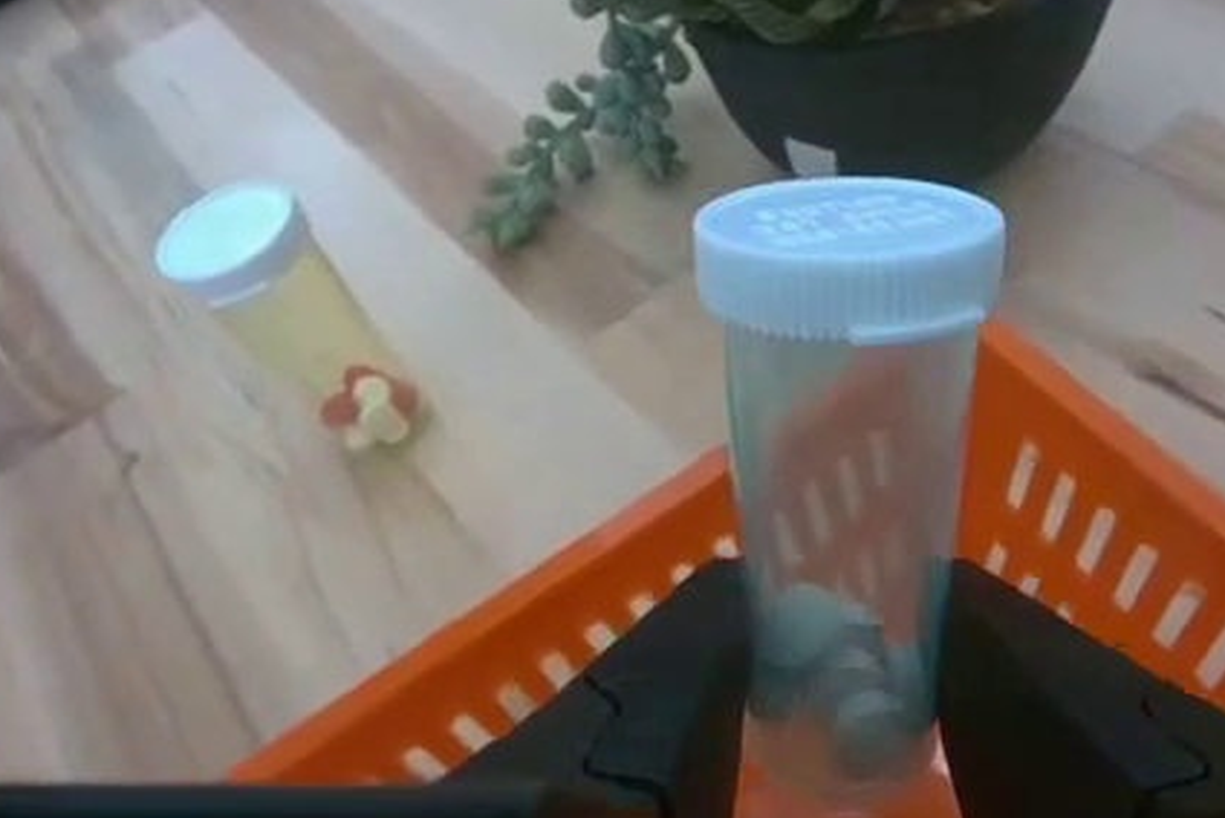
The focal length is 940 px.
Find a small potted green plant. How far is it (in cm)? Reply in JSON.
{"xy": [891, 24], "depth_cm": 17.4}
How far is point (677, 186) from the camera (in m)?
0.251
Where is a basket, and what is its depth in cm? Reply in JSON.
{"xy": [1096, 524], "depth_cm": 12.9}
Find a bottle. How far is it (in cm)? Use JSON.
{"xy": [845, 264], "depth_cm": 7.2}
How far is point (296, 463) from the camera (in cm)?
21.8
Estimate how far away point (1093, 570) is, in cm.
13.4
